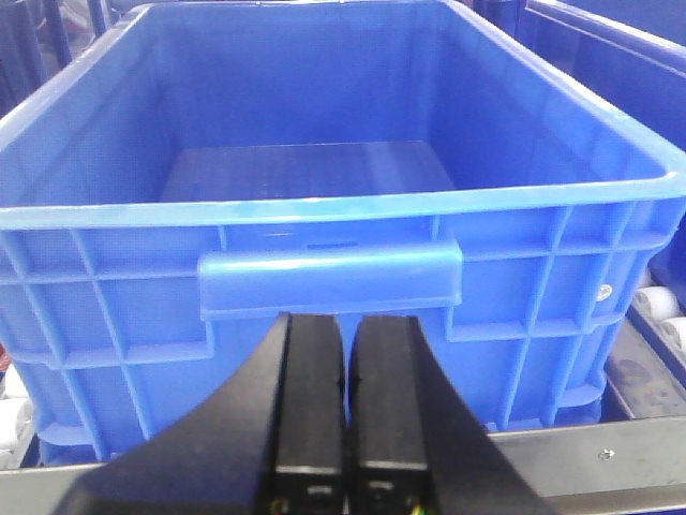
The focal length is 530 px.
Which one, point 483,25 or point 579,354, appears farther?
point 483,25

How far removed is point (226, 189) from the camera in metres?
0.533

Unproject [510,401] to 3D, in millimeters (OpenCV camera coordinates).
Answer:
(93, 87, 277)

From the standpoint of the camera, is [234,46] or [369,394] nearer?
[369,394]

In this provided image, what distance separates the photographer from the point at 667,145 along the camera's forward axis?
0.246 meters

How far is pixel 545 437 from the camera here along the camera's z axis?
284mm

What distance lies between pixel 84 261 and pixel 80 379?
0.250 feet

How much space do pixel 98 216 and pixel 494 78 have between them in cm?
31.6

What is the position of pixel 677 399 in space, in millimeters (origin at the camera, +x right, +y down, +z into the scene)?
(196, 94, 301)

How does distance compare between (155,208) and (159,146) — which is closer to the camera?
(155,208)

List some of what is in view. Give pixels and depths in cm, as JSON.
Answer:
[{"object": "empty blue bin", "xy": [332, 209], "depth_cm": 19.4}]

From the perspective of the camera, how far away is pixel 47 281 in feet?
0.695

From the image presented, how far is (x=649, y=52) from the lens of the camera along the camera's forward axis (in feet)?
1.293

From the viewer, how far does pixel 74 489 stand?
61 mm

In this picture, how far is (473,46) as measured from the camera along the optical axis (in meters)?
0.449

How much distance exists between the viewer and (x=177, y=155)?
0.587 metres

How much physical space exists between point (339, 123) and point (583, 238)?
41.0cm

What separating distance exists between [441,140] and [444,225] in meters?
0.368
